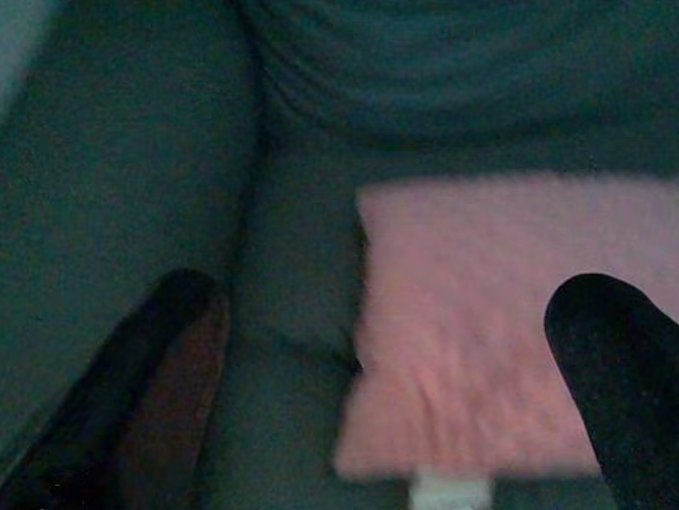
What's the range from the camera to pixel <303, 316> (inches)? 16.5 in
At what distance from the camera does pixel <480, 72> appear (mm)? 510 mm
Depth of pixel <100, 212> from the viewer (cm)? 34.8 cm
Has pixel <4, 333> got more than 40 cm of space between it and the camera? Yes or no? no
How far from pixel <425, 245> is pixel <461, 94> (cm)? 24.2 cm
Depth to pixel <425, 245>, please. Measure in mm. 349 mm
